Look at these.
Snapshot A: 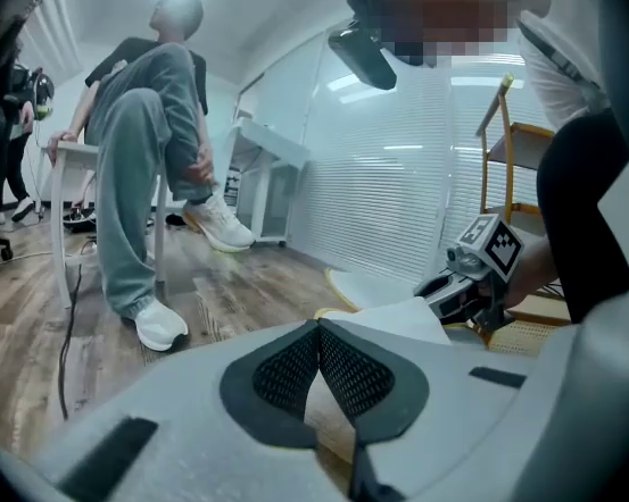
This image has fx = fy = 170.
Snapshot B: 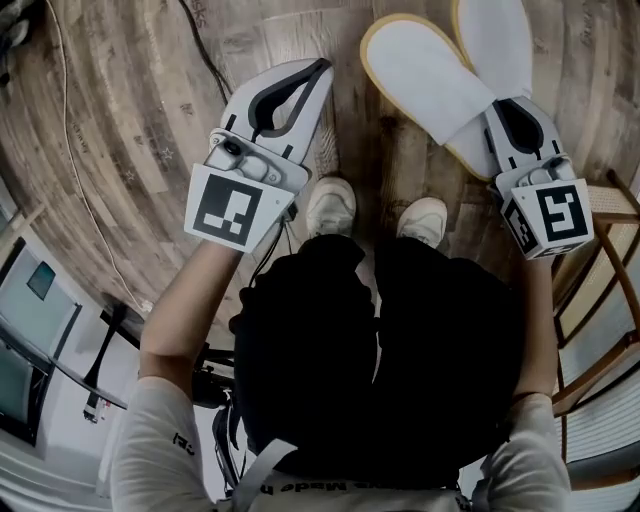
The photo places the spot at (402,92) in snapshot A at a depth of 71.7 cm.
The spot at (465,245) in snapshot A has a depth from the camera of 20.5 cm.
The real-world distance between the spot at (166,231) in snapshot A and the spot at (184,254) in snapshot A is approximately 65.2 cm.
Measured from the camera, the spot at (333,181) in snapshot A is 110.0 cm away.
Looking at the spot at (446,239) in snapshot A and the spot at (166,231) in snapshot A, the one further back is the spot at (166,231) in snapshot A.
